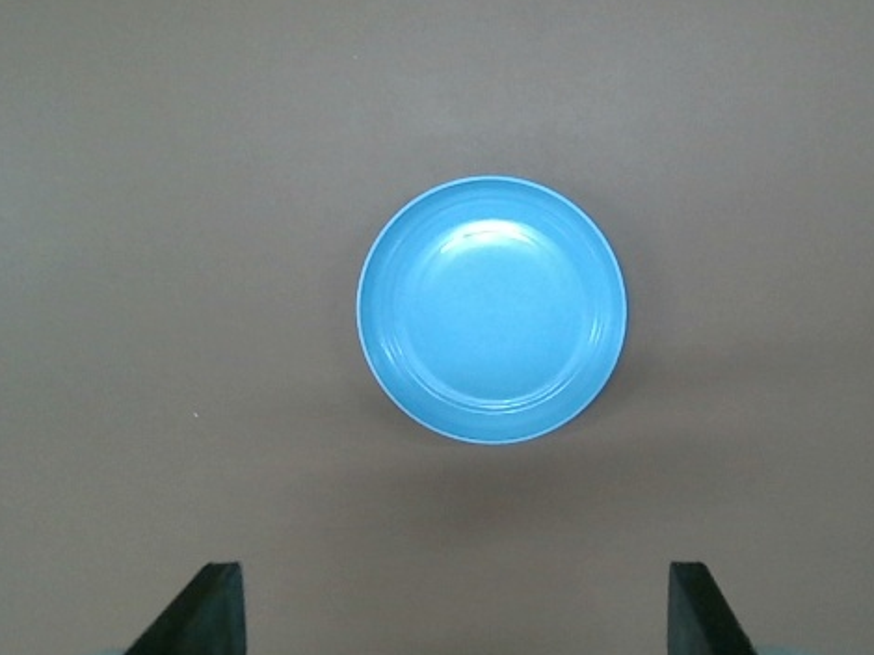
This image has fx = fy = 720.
Counting only the direction the gripper points, the blue plate at (491, 296) is ahead of the jaw tips by 39 cm.
For the TCP to aim directly at the blue plate at (491, 296), the required in-plane correction is 0 cm to the right and 4 cm up.
